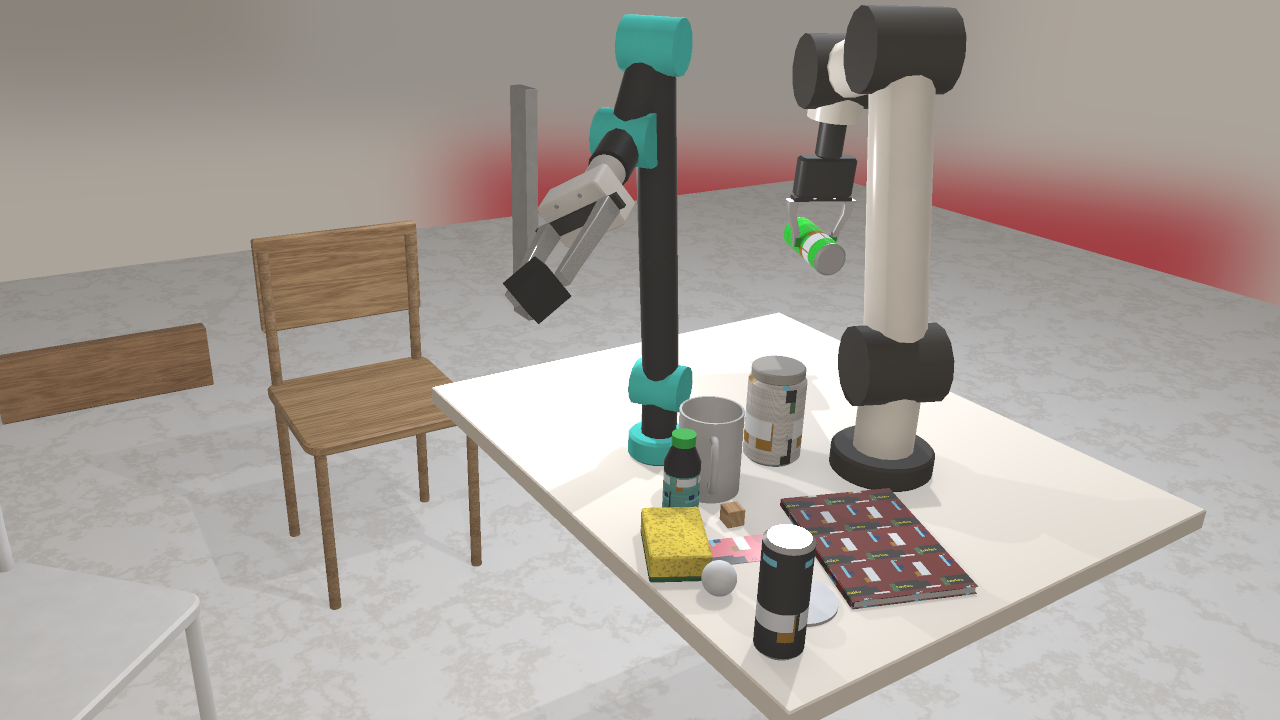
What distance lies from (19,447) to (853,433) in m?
2.91

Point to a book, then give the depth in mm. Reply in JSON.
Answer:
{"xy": [877, 549], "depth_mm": 1209}

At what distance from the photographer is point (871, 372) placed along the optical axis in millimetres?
1296

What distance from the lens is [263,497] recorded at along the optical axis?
9.846 ft

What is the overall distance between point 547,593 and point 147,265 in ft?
11.12

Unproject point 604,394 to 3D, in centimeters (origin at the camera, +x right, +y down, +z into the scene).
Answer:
(-5.7, 5.5, 161.7)

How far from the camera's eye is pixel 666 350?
4.408 feet

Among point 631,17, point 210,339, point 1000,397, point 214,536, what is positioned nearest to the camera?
point 631,17

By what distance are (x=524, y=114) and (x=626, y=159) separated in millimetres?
3082

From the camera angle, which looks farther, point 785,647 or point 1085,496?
point 1085,496

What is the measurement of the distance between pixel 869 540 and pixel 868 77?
22.48 inches

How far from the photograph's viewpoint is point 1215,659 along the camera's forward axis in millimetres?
2449

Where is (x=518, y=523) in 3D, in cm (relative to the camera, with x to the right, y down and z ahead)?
(-35.0, 47.1, 291.3)

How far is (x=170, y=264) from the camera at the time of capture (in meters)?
5.00

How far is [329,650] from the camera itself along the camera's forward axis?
2.38 m

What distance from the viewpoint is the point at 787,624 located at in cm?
101.1

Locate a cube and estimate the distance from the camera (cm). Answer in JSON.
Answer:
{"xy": [732, 514], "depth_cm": 125.4}

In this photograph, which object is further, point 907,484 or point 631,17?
point 907,484

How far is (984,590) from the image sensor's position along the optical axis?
3.795 ft
